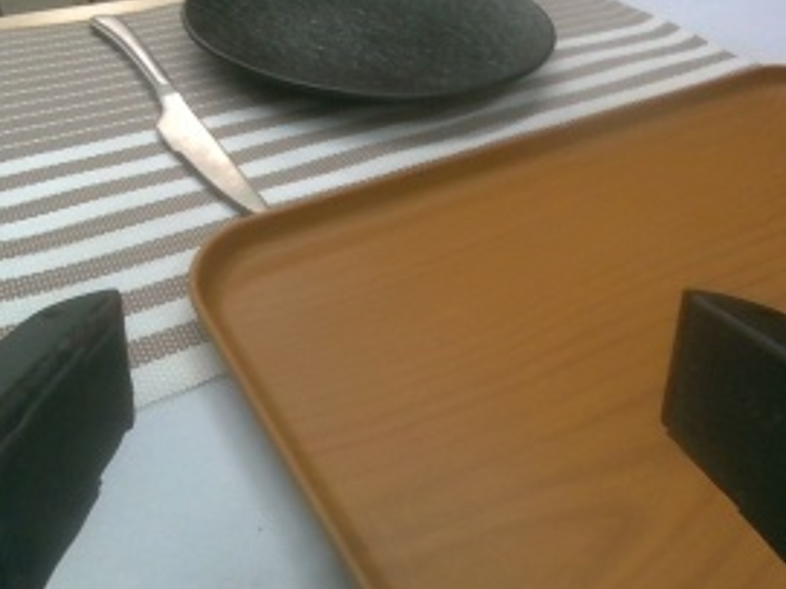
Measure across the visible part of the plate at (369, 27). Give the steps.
Real span ≈ 19.8 cm
Edge pixels: (183, 18), (551, 37)
Span in pixels = √((551 - 183)² + (37 - 18)²) = 368 px
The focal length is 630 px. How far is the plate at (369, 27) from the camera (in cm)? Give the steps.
Distance from the camera = focal length · real span / span in pixels = 630 · 19.8 / 368 = 33.9 cm
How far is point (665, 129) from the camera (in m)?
0.313
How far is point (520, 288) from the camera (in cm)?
22.2
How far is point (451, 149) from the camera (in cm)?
29.3
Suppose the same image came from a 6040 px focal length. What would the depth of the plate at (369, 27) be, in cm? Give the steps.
Distance from the camera = focal length · real span / span in pixels = 6040 · 19.8 / 368 = 325.0 cm
